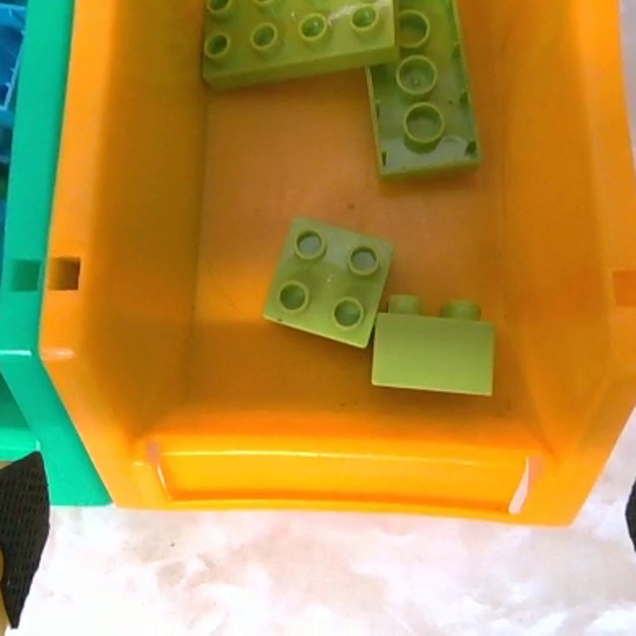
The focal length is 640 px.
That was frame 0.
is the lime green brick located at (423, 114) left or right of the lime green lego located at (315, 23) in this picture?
right

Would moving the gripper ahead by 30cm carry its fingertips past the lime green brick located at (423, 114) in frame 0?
Yes

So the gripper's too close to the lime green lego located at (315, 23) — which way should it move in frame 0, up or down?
down

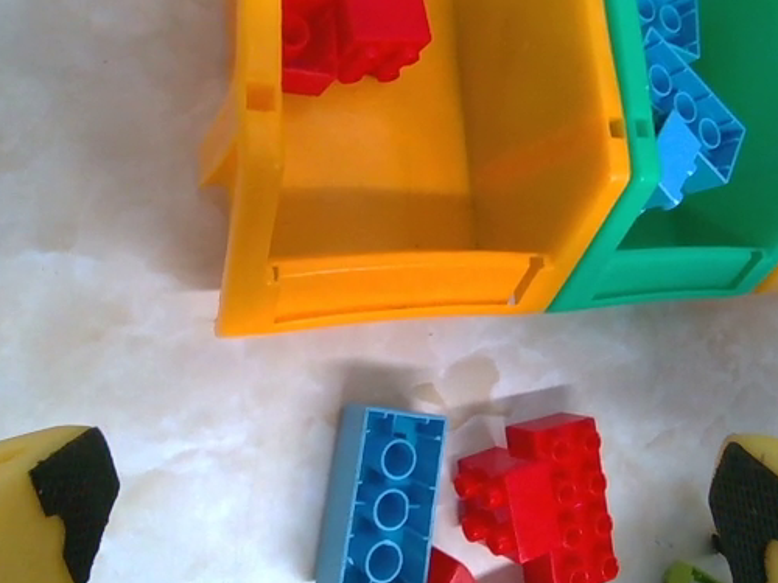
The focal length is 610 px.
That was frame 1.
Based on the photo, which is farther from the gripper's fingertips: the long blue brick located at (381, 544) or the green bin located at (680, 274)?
green bin

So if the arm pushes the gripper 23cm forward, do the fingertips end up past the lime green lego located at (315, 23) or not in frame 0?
Yes

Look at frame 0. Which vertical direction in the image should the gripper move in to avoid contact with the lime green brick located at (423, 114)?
down

